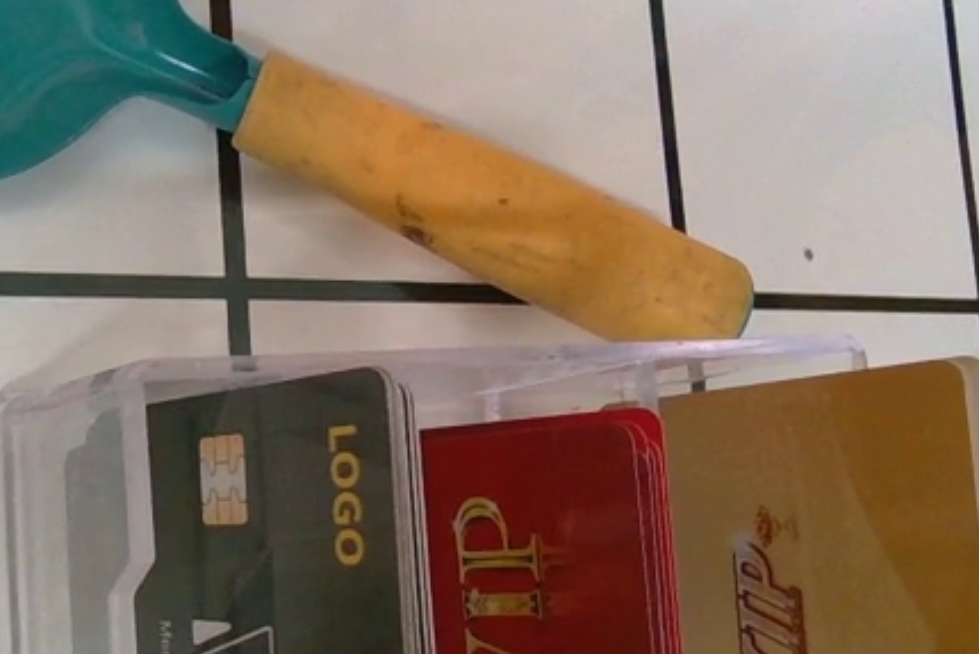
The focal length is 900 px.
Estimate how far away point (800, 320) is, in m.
0.209
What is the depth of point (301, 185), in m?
0.164
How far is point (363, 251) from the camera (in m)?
0.168
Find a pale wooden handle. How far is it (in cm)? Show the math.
Location: (586, 256)
Endpoints: (251, 100), (740, 329)
Span in the image = √((740 - 251)² + (329 - 100)²) = 540 px
Actual span ≈ 9.8 cm
Distance from the camera = focal length · actual span / span in the image = 900 · 9.8 / 540 = 16.3 cm
